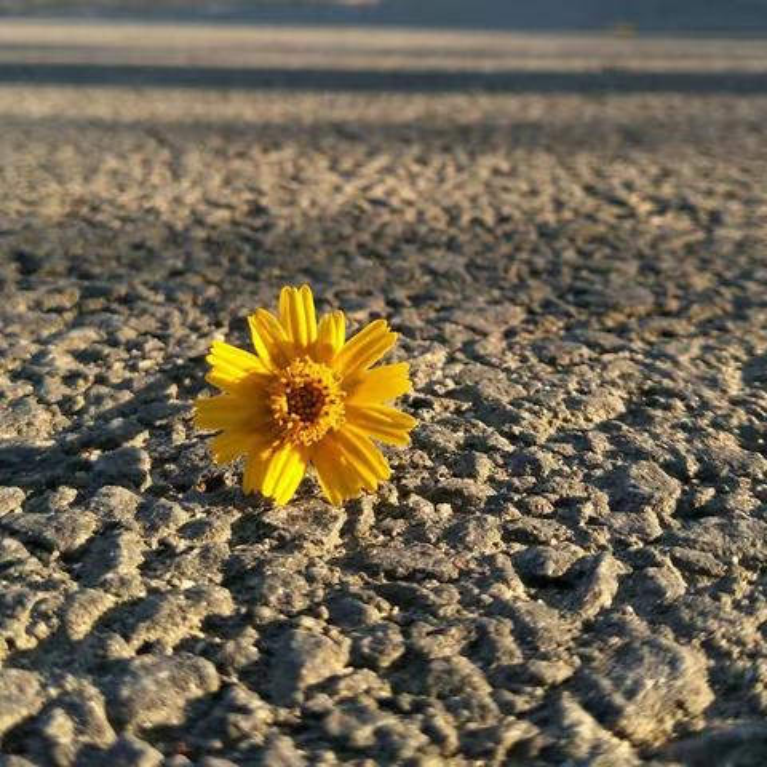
From the viewpoint of this photo, the flower petal at (230, 413) is 18.7 cm away.
The distance between the lens and the yellow flower at (306, 401) is 18.7 cm.
The flower center at (306, 401) and the gray stone at (646, 689) differ in depth, and the closer of them is the gray stone.
The camera sees the surface at (373, 609) at a depth of 17.3 cm.
distance from the yellow flower at (306, 401) to the gray stone at (646, 689) is roughly 5.2 cm
